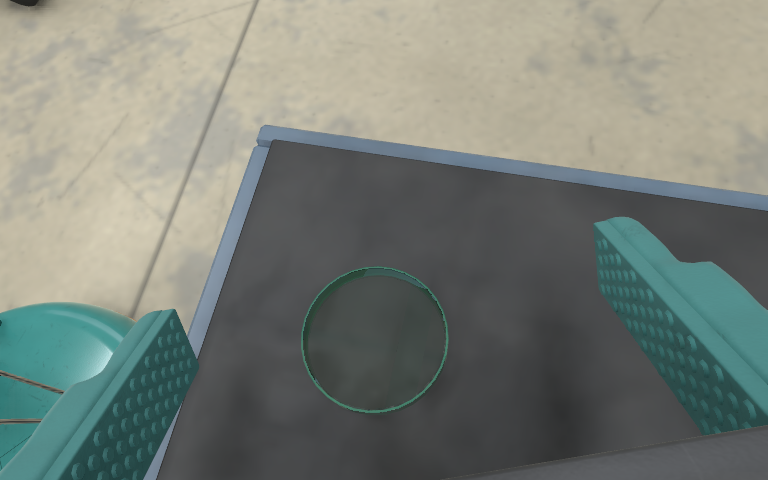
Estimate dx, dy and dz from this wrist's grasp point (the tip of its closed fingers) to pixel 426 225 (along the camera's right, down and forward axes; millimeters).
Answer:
(18, -22, 98)

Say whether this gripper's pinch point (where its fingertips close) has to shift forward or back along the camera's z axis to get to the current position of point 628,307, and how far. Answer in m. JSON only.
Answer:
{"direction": "back", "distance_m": 0.025}

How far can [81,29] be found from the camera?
59.45 inches

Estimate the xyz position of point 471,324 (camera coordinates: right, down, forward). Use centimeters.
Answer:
(3.6, 3.4, 23.1)

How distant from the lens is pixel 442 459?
8.35 inches

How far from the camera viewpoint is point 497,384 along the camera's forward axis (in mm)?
221

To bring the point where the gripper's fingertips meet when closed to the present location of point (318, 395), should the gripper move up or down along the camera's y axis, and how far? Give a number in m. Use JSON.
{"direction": "down", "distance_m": 0.046}

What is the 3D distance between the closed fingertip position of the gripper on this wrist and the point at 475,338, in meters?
0.09

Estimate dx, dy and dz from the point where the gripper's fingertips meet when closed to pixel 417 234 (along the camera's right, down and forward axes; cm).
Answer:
(1.4, -1.8, 9.7)

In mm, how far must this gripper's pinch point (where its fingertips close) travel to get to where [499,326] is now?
93

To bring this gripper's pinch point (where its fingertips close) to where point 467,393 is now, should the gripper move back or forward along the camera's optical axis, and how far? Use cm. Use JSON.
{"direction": "forward", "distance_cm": 6.9}

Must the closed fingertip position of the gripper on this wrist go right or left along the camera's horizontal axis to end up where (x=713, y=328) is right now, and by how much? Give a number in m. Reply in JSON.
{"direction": "right", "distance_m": 0.055}

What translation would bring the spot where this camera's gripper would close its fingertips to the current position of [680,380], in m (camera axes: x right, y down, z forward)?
(0.054, 0.010, -0.048)

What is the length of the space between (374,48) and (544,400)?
1295 mm

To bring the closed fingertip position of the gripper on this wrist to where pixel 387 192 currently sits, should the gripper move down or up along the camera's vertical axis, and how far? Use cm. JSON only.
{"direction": "up", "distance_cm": 3.7}

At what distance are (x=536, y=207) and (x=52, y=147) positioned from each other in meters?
1.43

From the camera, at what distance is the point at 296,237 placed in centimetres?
25.4

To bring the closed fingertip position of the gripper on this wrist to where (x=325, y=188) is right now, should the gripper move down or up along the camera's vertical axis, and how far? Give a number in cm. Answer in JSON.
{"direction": "up", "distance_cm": 3.9}

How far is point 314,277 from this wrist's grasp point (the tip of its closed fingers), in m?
0.10

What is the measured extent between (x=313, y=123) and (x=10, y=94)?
31.48 inches
